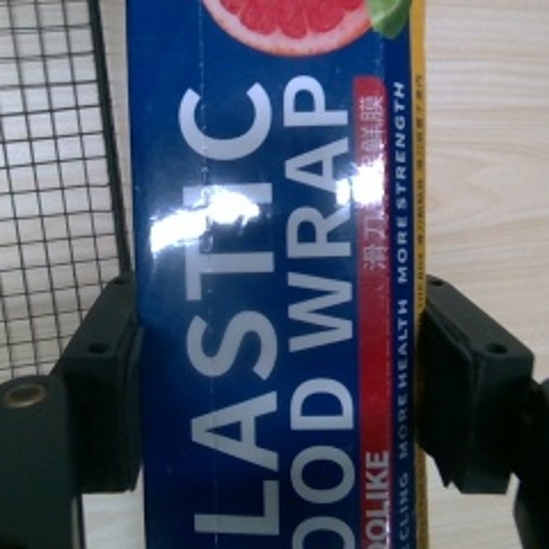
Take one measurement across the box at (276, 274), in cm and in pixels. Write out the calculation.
Real size ≈ 4.6 cm
Opposite edges: (138, 274), (422, 274)
Size in the image = 422 - 138 = 284 px
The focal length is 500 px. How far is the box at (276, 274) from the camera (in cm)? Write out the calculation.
Depth = focal length * real size / size in the image = 500 * 4.6 / 284 = 8.1 cm
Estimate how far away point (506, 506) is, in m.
0.33
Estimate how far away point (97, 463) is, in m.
0.07
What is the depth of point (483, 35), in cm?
27.8
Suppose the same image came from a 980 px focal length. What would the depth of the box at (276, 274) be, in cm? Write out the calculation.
Depth = focal length * real size / size in the image = 980 * 4.6 / 284 = 15.9 cm
